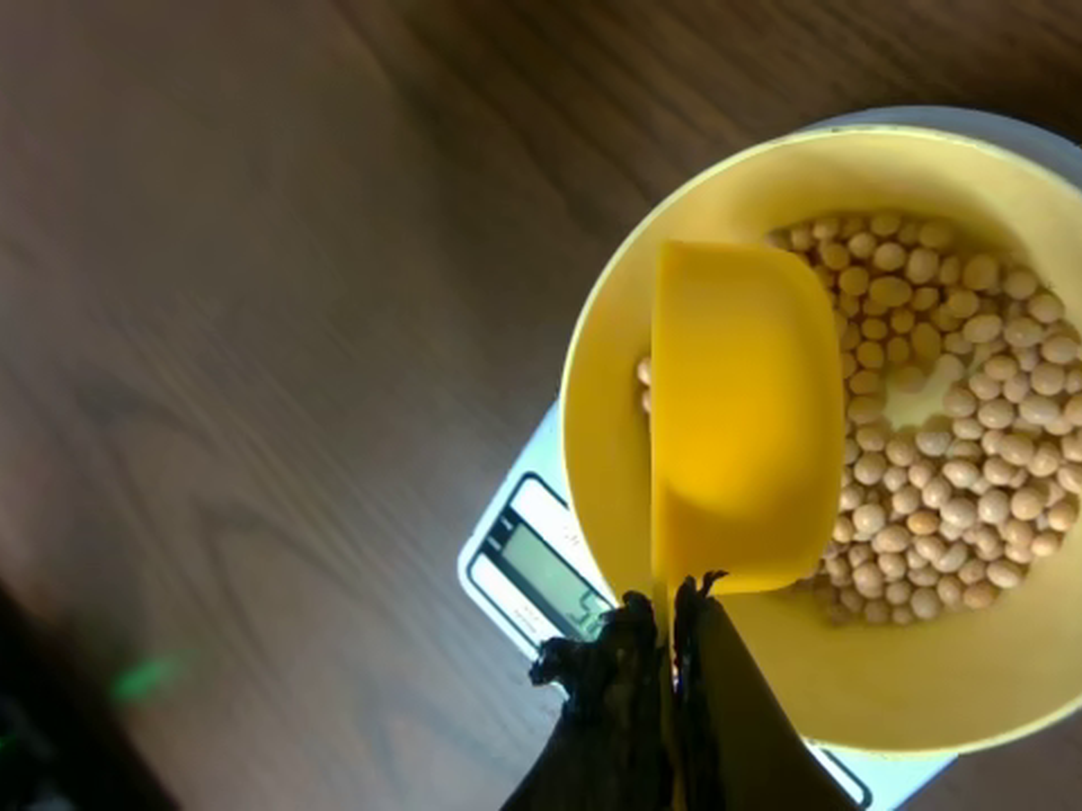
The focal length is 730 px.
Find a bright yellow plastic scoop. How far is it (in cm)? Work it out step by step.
Location: (745, 339)
Opposite edges: (747, 246), (747, 591)
Apparent size = 591 - 246 = 345 px
Real size ≈ 5.8 cm
Depth = focal length * real size / apparent size = 730 * 5.8 / 345 = 12.3 cm
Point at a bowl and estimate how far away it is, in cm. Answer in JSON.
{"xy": [950, 685], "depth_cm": 14.8}
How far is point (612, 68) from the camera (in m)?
0.235
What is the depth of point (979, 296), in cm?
15.7
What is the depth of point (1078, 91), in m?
0.186
